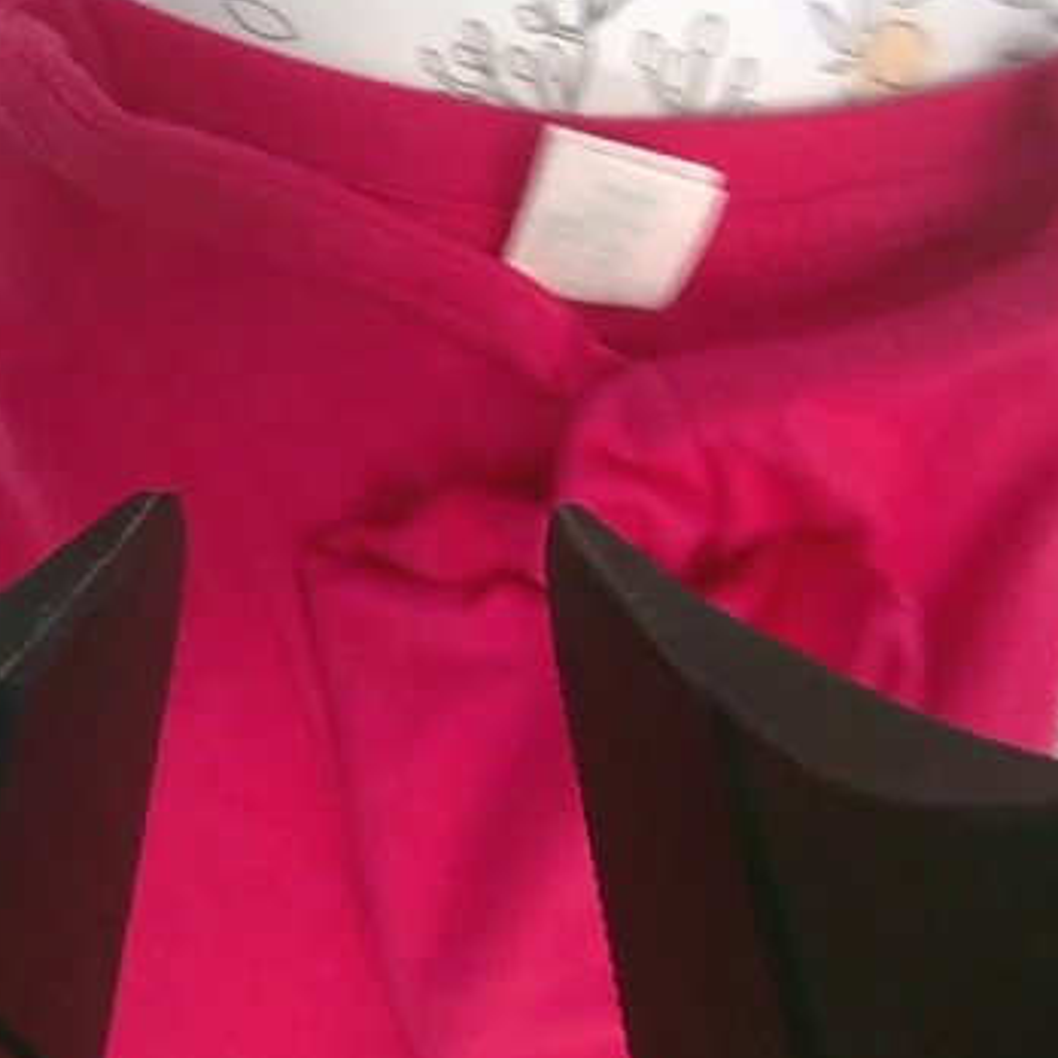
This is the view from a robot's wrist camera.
please estimate depth for the pink fabric
[a] 0.115 m
[b] 0.176 m
b
How wide is the white label, for grasping purposes, in m?
0.028 m
Camera-to-white label range?
[a] 0.289 m
[b] 0.174 m
b
